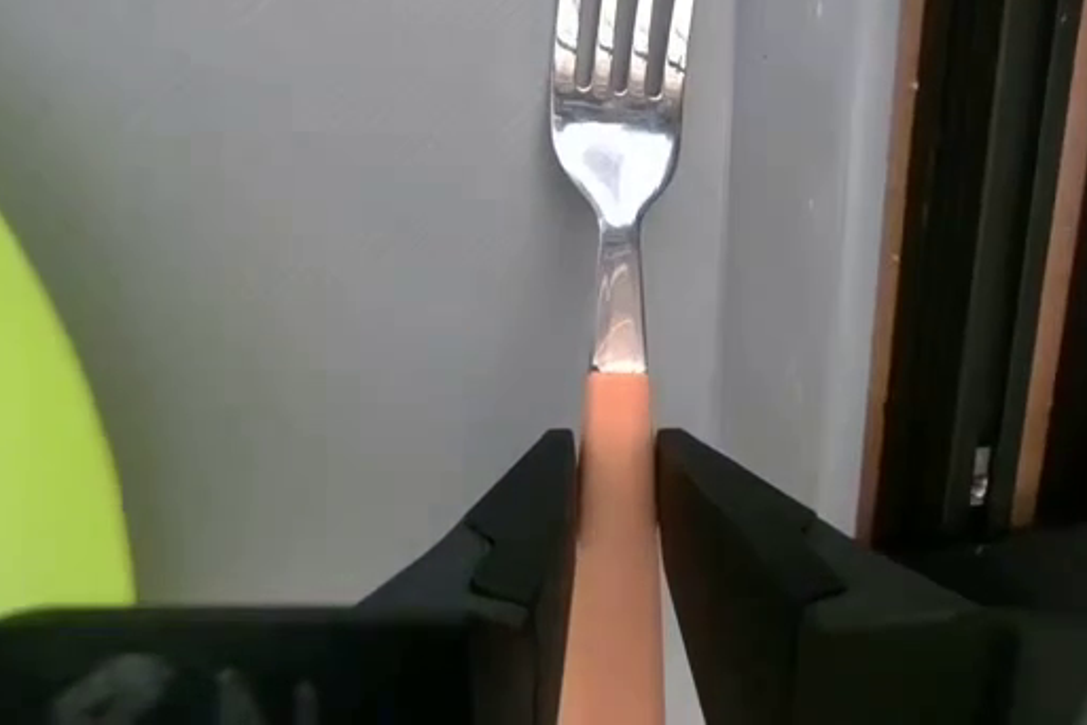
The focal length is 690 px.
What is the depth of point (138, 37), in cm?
10.6
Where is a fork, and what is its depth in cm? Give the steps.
Pixel: (613, 119)
Edges: (558, 157), (671, 170)
Size in the image = √((671 - 558)² + (170 - 157)²) = 114 px
Actual size ≈ 1.9 cm
Distance = focal length × actual size / size in the image = 690 × 1.9 / 114 = 11.5 cm
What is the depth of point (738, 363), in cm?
13.2
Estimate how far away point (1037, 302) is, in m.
0.144
